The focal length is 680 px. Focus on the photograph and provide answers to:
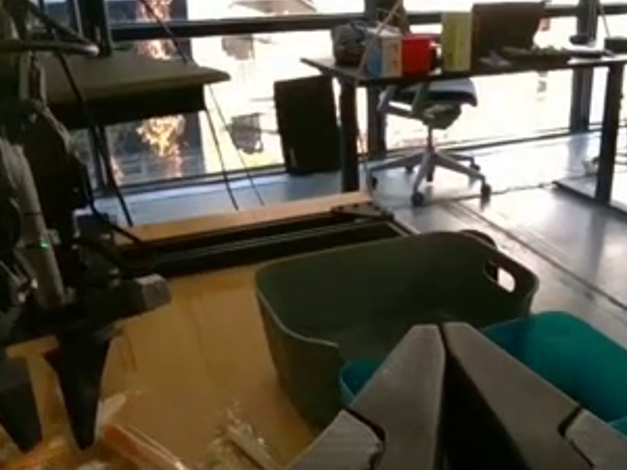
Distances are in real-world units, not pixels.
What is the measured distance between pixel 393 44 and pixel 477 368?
93.17 inches

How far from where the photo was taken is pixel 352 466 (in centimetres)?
6.2

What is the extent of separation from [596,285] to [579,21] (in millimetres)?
2228

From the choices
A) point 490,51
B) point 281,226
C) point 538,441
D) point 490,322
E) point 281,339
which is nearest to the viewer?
point 538,441

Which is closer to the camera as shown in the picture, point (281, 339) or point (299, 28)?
point (281, 339)

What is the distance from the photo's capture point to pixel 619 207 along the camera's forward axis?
311.5cm

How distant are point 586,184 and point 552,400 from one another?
366.4 centimetres

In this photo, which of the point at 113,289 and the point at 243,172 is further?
the point at 243,172

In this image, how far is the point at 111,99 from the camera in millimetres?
1077

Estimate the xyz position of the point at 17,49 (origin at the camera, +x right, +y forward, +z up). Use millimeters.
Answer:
(-189, 456, 120)

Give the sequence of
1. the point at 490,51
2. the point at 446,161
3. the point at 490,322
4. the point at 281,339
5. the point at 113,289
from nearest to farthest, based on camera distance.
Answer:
the point at 113,289 → the point at 281,339 → the point at 490,322 → the point at 490,51 → the point at 446,161

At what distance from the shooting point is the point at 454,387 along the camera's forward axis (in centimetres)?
8.5

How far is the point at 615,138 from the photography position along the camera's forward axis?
3113 millimetres

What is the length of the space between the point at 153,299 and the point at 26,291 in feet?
0.250

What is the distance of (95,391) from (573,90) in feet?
13.817

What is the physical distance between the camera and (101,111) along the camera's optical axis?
3.524 feet

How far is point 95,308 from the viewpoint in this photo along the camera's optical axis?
0.432m

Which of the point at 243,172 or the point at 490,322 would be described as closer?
the point at 490,322

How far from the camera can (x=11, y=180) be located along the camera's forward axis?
41.9 centimetres

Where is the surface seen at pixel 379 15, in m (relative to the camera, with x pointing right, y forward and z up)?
(0.339, 3.410, 1.110)

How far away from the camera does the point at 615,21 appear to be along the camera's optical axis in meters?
4.161

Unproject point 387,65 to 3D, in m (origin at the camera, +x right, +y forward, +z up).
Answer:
(0.263, 2.351, 0.591)

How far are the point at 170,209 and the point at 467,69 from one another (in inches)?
65.55
